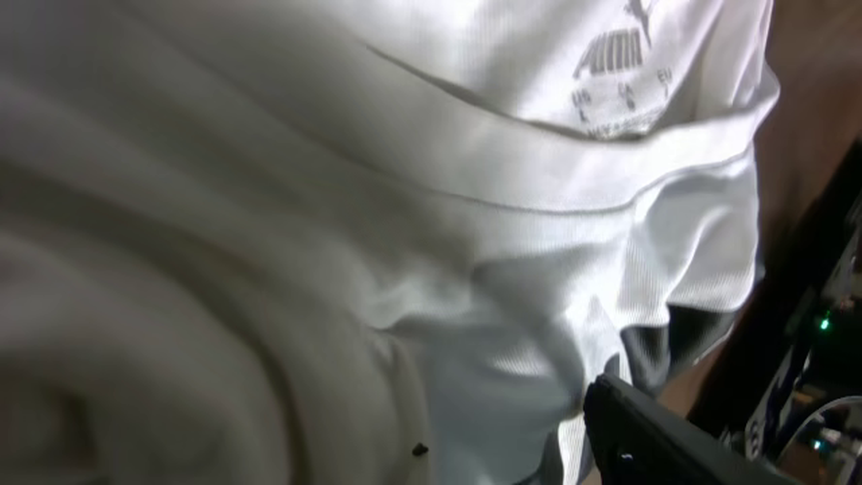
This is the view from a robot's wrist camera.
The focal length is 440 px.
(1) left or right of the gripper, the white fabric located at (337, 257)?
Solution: Left
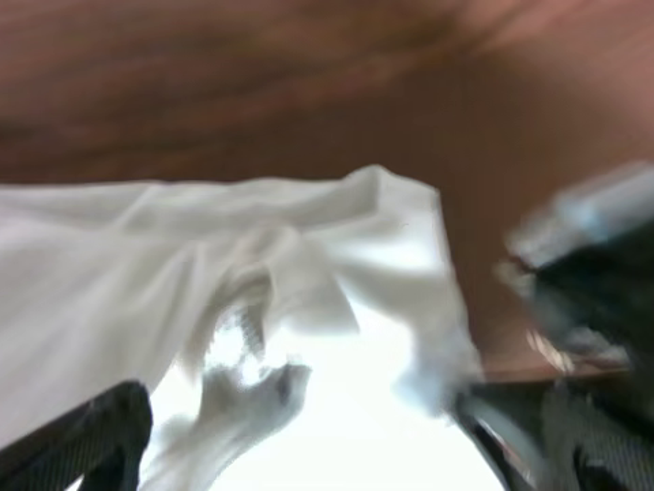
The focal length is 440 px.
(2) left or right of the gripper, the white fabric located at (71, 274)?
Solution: Left
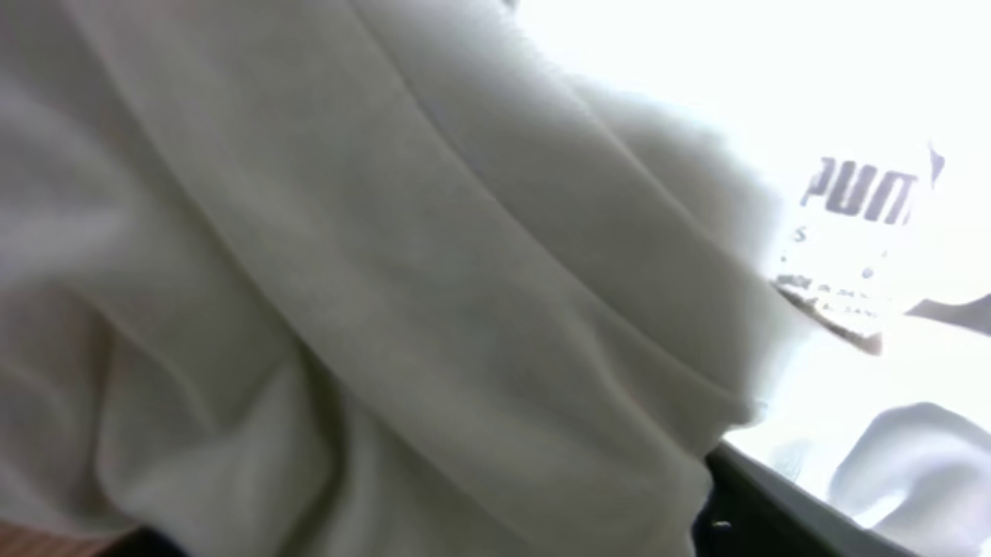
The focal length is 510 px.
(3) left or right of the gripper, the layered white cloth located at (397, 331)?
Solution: Left
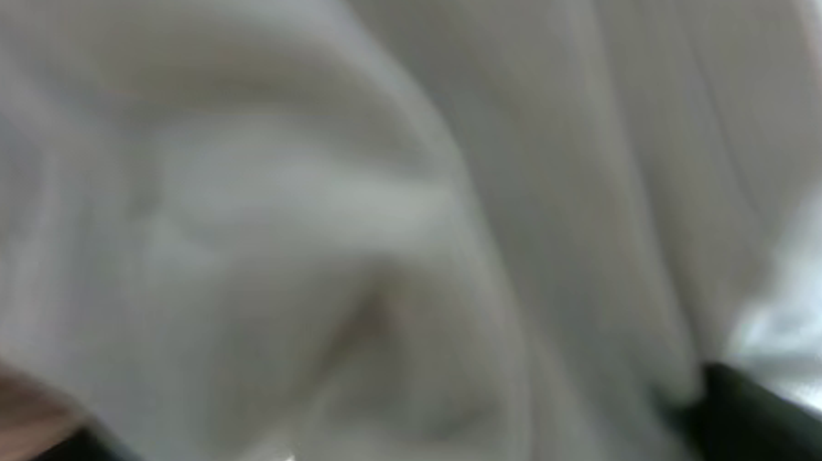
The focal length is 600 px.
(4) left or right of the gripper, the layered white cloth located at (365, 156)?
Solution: Left
